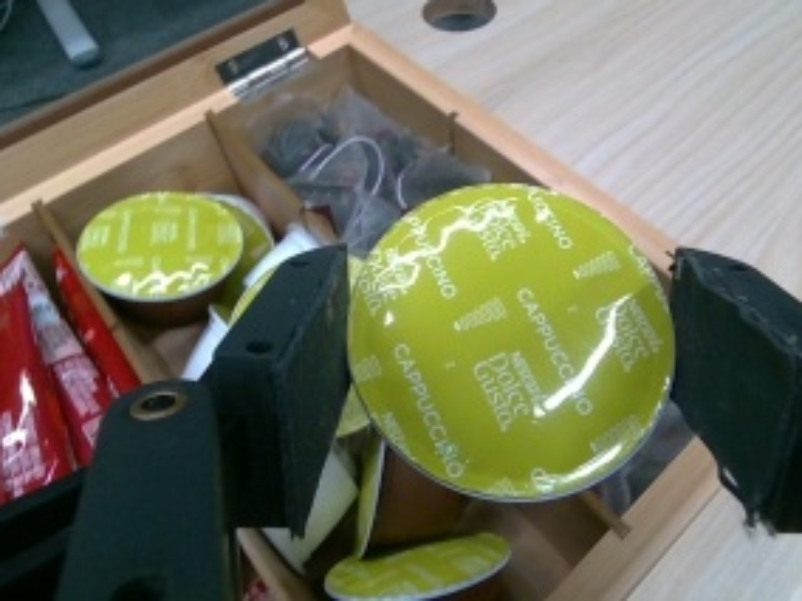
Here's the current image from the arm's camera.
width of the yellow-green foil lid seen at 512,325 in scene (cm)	4.5
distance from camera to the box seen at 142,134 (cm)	24.3
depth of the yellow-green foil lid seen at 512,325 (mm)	85
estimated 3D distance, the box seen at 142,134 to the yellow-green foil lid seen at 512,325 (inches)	8.4
